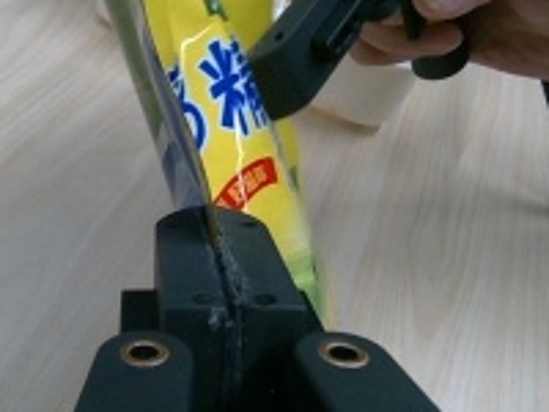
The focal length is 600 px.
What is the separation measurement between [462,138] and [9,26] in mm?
306

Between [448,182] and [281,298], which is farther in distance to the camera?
[448,182]

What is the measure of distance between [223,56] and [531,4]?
182 mm

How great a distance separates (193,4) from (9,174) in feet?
0.636

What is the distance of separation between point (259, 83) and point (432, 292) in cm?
17.7

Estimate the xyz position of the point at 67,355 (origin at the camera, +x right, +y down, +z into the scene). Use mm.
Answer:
(-81, 59, 221)

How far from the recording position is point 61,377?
0.214m

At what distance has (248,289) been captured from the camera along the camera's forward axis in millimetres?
84

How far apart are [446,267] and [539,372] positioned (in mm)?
62

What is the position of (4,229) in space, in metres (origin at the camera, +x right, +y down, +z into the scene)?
(-0.123, 0.011, 0.253)

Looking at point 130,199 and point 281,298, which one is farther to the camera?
point 130,199

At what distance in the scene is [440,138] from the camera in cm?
41.2

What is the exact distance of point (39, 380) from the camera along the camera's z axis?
21.0cm

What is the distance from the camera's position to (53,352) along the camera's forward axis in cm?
21.9

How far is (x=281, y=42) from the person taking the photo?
16.6 centimetres

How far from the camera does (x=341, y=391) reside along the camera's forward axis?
6.8 cm

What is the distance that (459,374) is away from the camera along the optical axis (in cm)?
27.7

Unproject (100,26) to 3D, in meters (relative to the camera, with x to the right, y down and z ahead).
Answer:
(-0.120, -0.125, 0.398)

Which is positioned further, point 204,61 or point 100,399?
point 204,61

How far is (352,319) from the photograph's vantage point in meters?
0.280

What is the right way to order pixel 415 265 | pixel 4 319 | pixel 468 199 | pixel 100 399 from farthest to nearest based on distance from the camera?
pixel 468 199 > pixel 415 265 > pixel 4 319 > pixel 100 399

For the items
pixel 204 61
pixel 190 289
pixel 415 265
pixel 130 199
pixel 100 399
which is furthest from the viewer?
pixel 415 265

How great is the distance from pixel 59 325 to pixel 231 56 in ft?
0.498
